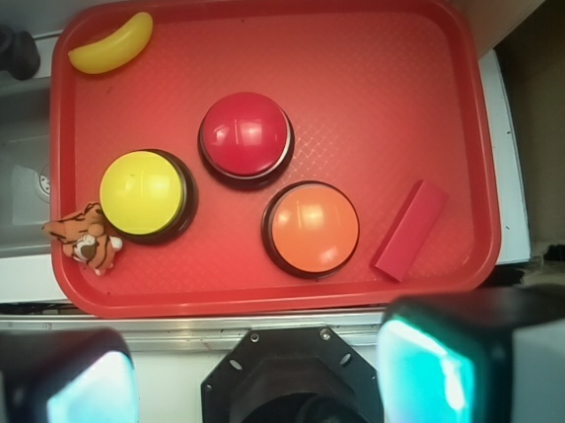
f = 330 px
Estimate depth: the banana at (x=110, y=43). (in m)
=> I'd estimate 0.314 metres.
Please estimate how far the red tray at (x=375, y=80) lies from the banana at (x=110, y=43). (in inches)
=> About 10.8 inches, straight-line.
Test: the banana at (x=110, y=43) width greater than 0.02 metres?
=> Yes.
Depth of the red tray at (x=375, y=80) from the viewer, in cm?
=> Close to 33.6 centimetres.
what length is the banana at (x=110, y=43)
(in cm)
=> I'd say 8.9 centimetres.
